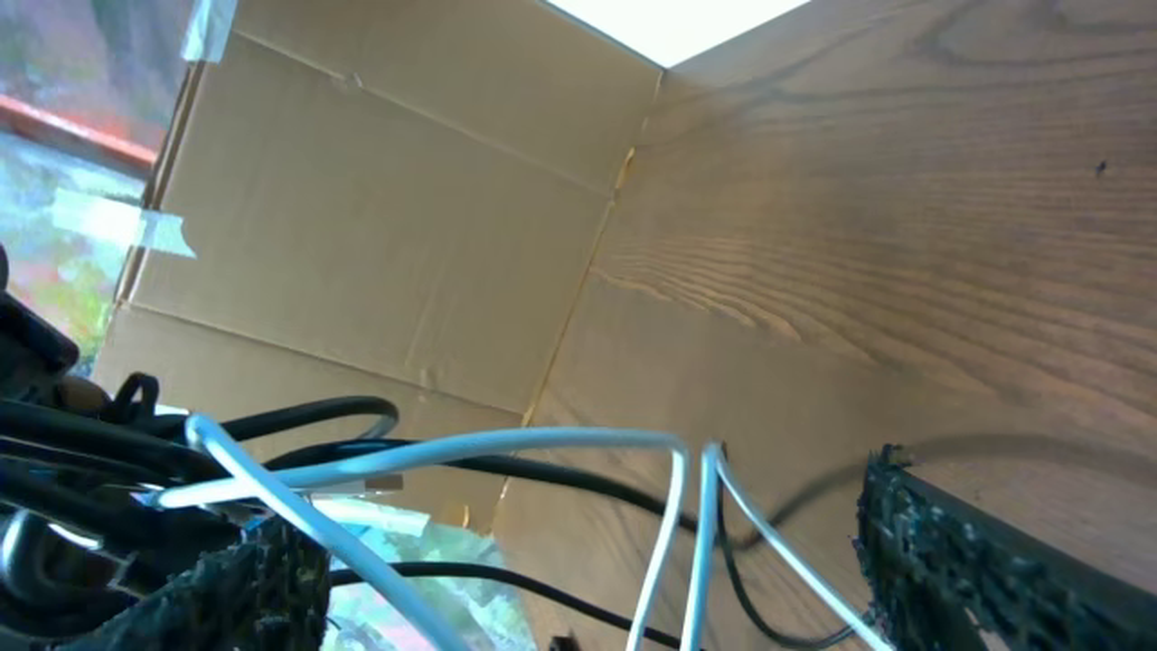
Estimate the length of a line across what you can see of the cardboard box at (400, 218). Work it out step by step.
Real size ~ 59.0 cm
Edge pixels: (169, 147), (582, 274)
Size in the image = sqrt((582 - 169)**2 + (274 - 147)**2) = 432 px
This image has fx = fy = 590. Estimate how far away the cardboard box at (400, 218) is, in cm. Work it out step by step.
Depth = focal length * real size / size in the image = 590 * 59.0 / 432 = 80.6 cm
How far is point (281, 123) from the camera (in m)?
0.78
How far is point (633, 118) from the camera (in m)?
0.92
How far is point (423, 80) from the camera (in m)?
0.82
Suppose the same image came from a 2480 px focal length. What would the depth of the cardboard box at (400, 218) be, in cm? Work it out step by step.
Depth = focal length * real size / size in the image = 2480 * 59.0 / 432 = 338.7 cm
